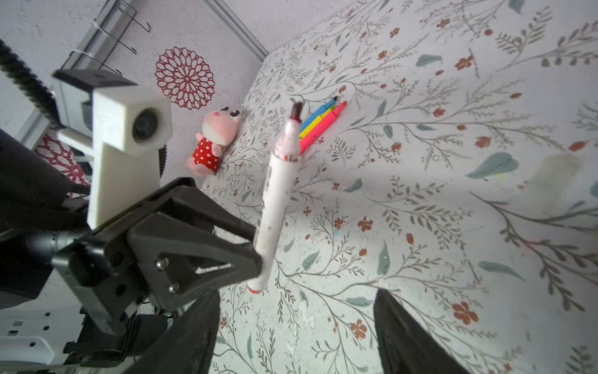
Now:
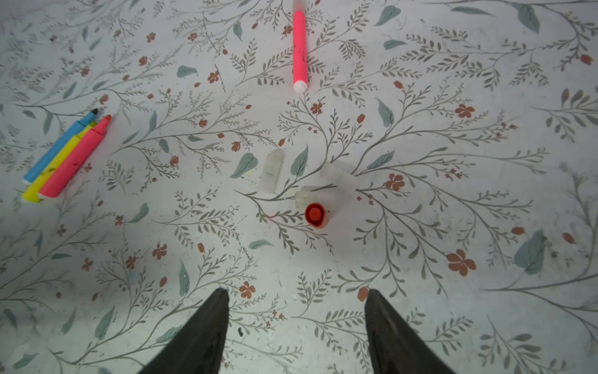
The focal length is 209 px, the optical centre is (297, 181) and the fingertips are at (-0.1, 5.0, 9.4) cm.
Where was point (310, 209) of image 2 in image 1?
out of view
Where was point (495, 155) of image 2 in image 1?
out of view
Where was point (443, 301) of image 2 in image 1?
out of view
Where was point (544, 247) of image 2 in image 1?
out of view
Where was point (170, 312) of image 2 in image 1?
[364, 283]
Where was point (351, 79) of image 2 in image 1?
out of view
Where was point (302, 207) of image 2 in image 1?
out of view
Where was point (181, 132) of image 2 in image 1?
[410, 120]
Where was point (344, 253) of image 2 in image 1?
out of view
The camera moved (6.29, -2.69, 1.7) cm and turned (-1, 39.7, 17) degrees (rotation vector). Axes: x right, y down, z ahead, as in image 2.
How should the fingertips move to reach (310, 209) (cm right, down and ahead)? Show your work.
Match in image 1: out of view, so can't triangulate
Estimated depth ≈ 16.2 cm
Right of the camera ≈ 1.0 cm
Down from the camera ≈ 2.0 cm
From the fingertips = (right, down, depth) - fingertips = (1.0, 2.0, 16.2) - (-0.1, 5.0, 9.4) = (1.1, -3.0, 6.8) cm
Is that point where the fingertips would close? no
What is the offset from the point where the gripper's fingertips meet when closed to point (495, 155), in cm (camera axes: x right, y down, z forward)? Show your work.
Match in image 1: out of view, so can't triangulate
Estimated depth ≈ 17.9 cm
Right of the camera = (x - centre x) × depth / focal length = (495 - 297) × 17.9 / 209 = 17.0 cm
Down from the camera = (y - centre y) × depth / focal length = (155 - 181) × 17.9 / 209 = -2.2 cm
From the fingertips = (right, down, depth) - fingertips = (17.0, -2.2, 17.9) - (-0.1, 5.0, 9.4) = (17.1, -7.2, 8.5) cm
Is that point where the fingertips would close? no
